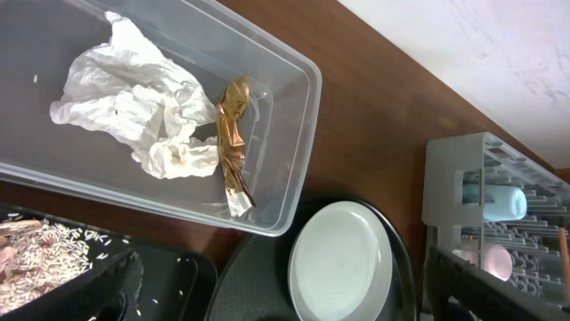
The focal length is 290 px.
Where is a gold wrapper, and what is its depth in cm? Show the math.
Location: (232, 105)
Endpoints: (232, 82), (238, 214)
Size in the image = sqrt((238 - 232)^2 + (214 - 82)^2) = 132 px
Real size: about 15.1 cm
Depth = focal length * real size / size in the image = 290 * 15.1 / 132 = 33.2 cm
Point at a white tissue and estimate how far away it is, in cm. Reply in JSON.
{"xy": [131, 93], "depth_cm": 26.2}
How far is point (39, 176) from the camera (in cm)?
18.4
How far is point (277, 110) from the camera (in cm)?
36.8
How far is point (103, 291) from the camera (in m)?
0.075
